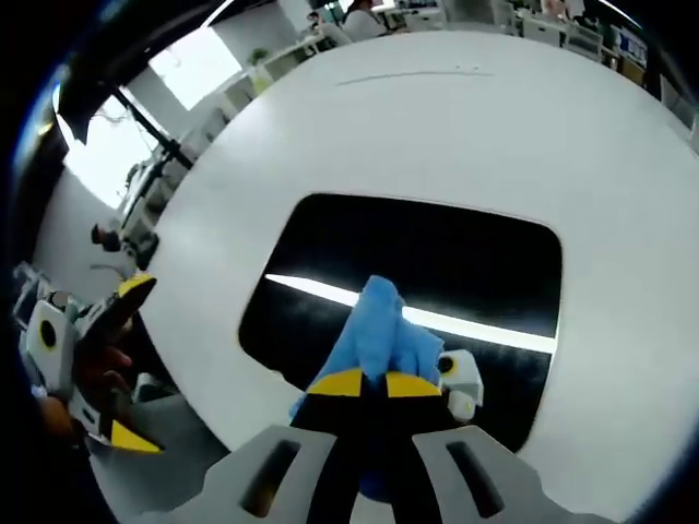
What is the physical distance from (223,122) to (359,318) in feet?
16.60

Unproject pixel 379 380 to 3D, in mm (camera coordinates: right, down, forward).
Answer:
(7, 51, 96)

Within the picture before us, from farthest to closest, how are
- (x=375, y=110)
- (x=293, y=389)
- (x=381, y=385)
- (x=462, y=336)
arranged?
(x=375, y=110)
(x=293, y=389)
(x=462, y=336)
(x=381, y=385)

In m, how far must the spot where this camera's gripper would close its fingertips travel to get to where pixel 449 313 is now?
0.05

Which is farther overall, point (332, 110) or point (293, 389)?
point (332, 110)

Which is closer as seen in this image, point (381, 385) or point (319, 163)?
point (381, 385)

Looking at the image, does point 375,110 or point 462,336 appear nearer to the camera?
point 462,336

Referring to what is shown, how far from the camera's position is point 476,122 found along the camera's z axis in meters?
0.20

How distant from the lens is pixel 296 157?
0.27 m

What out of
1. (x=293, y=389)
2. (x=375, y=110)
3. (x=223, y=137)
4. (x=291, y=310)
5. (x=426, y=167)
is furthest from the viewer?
(x=223, y=137)

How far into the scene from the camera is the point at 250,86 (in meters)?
2.97

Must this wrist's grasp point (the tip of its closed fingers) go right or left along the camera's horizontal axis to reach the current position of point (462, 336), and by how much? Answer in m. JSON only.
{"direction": "right", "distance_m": 0.047}

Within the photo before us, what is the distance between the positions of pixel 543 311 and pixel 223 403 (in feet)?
0.87

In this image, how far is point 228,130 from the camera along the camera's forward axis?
1.692ft

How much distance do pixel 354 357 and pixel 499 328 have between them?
0.279 feet

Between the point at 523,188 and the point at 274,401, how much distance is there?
0.859 feet

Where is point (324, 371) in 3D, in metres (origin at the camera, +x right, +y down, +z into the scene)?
(-0.021, 0.058, 0.117)

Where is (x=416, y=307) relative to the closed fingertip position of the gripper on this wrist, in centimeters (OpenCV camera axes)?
(2.2, -3.0, 1.1)

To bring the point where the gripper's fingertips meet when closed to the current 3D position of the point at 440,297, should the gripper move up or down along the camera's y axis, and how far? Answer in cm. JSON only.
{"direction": "up", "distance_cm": 3.7}

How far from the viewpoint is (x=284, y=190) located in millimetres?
246

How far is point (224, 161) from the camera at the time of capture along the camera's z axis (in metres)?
0.39

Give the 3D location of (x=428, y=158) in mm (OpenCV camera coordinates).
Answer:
(61, -101, 194)

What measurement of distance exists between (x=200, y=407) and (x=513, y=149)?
1.356ft

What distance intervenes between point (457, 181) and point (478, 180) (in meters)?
0.02

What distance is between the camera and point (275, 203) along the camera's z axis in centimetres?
24.0

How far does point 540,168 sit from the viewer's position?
150 mm

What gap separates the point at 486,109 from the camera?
0.664 feet
